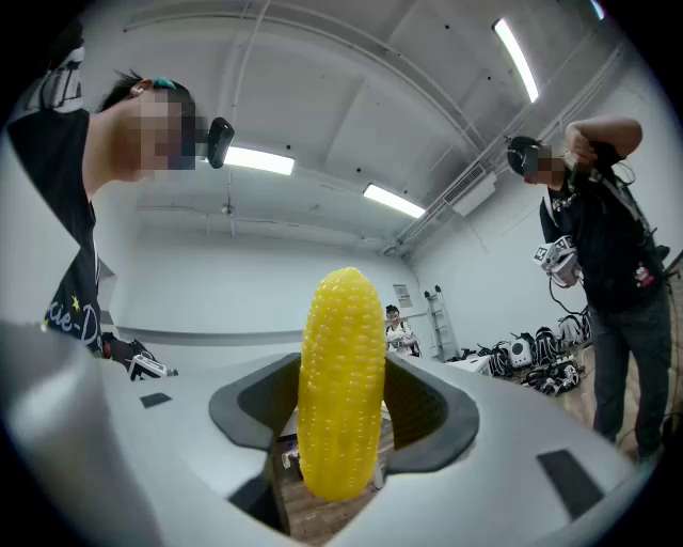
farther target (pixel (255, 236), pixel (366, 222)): pixel (366, 222)
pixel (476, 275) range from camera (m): 2.56
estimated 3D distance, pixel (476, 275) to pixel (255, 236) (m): 4.14
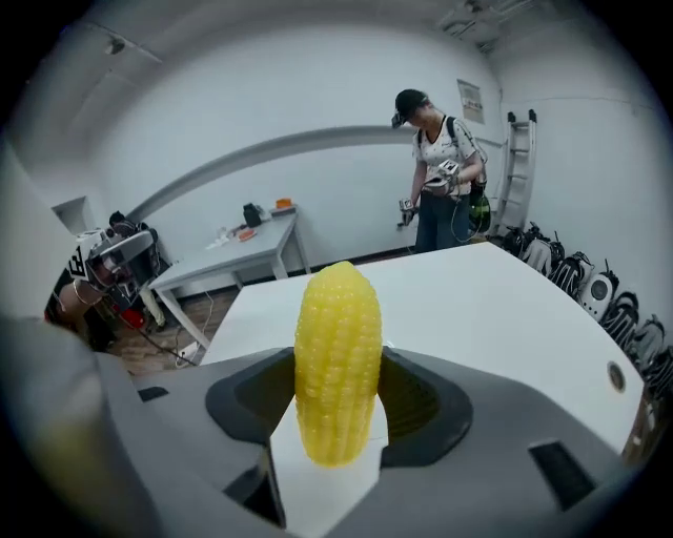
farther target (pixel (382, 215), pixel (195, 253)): pixel (382, 215)
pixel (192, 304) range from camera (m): 1.74
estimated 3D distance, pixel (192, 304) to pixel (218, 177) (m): 1.71
